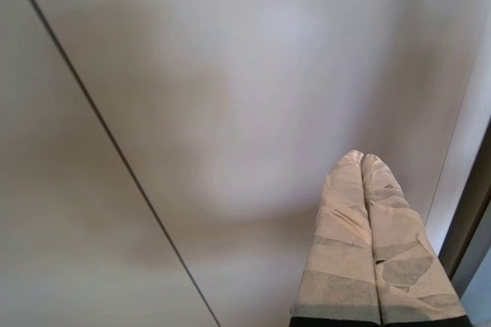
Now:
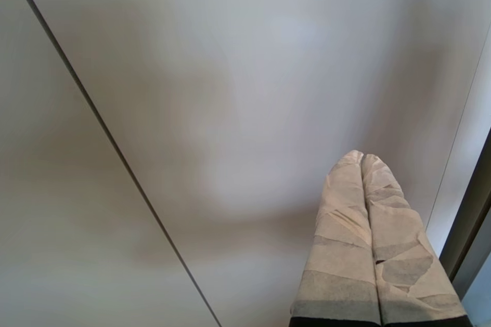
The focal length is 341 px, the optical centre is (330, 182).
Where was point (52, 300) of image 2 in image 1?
[52, 301]
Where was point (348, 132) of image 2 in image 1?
[345, 132]
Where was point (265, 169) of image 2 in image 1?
[264, 170]
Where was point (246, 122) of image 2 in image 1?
[244, 123]
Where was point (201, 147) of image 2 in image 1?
[200, 148]
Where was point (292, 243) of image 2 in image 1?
[290, 243]
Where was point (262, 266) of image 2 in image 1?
[262, 266]
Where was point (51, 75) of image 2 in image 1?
[53, 77]
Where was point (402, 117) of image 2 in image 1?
[399, 117]
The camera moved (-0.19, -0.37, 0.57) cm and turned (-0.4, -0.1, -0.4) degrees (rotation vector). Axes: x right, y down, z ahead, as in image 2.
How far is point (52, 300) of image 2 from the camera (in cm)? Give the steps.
Same point in image 1: (52, 301)
Lens distortion: small
Without the rotation = (52, 301) rotated by (0.4, 0.1, 0.4) degrees = (53, 296)
Parallax in y = 296 − 300 = -4 px, too small to triangulate
Depth by eye ≈ 49.7 cm
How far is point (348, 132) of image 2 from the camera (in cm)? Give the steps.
Same point in image 1: (345, 132)
Lens distortion: small
Without the rotation = (345, 132) rotated by (0.4, 0.1, 0.4) degrees = (346, 130)
Parallax in x = 346 − 348 = -2 px, too small to triangulate
Depth by eye ≈ 45.8 cm
